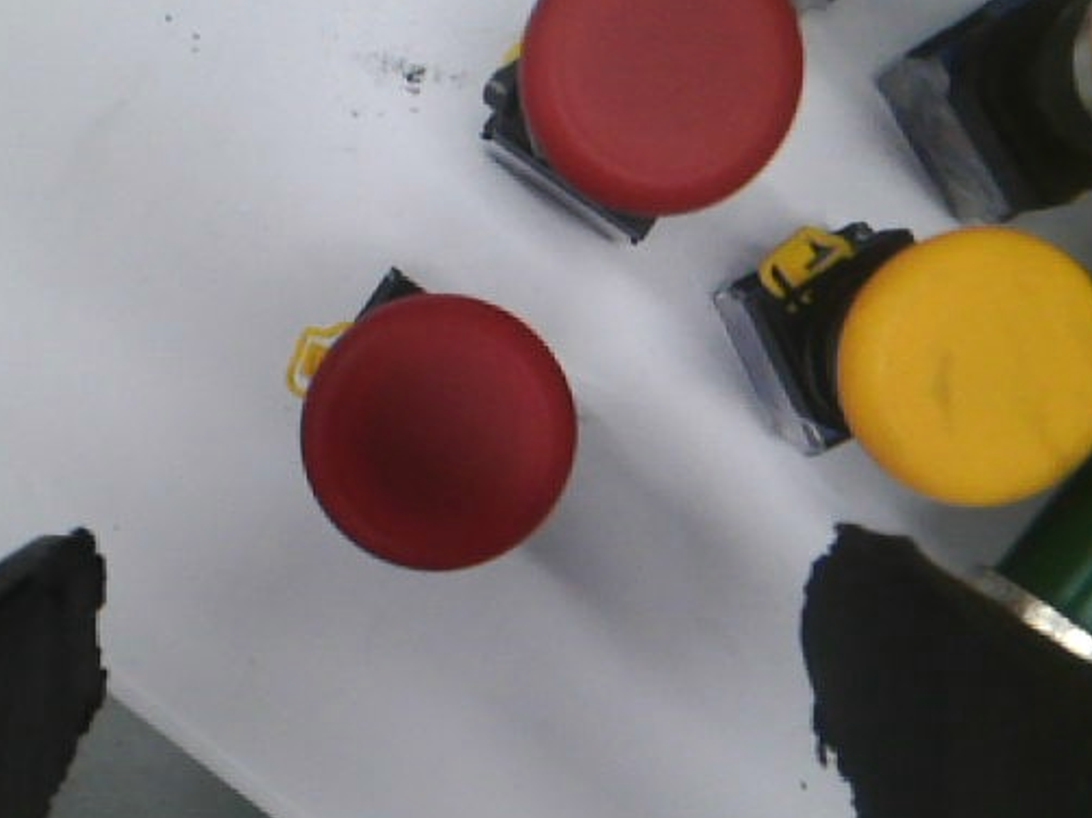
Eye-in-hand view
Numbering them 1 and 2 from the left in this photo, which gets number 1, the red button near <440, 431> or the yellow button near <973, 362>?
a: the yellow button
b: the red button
b

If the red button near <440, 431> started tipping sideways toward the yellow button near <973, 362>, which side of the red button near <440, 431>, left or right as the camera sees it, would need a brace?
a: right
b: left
a

